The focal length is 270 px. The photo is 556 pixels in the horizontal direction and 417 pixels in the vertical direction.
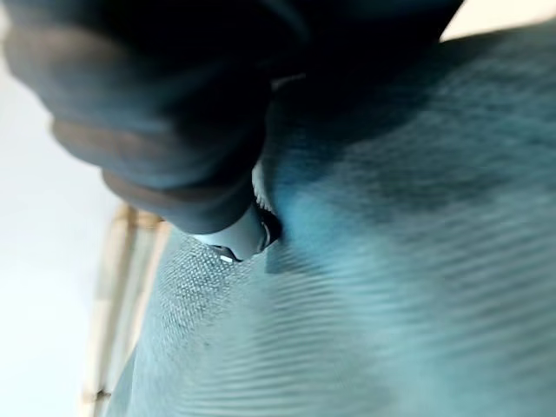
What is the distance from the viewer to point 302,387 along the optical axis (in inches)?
2.99

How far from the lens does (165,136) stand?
0.06 m

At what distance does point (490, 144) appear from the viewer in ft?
0.20

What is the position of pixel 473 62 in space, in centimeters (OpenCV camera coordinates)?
(4.8, -3.7, 6.3)

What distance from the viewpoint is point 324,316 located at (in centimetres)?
7.9

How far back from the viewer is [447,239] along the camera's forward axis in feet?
0.20

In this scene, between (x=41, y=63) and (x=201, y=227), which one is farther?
(x=201, y=227)

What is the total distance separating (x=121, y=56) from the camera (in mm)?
41

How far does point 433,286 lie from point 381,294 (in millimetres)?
12

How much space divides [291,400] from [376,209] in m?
0.06

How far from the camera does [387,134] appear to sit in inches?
3.04

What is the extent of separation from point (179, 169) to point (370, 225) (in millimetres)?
51

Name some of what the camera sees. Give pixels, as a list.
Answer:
- cushion [390, 286]

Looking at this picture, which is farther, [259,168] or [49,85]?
[259,168]

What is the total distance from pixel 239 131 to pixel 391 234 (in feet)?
0.15

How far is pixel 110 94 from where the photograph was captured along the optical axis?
0.05 m

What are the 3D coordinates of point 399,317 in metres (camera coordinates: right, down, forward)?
(0.031, 0.022, 0.063)

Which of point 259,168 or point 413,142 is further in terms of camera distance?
point 259,168
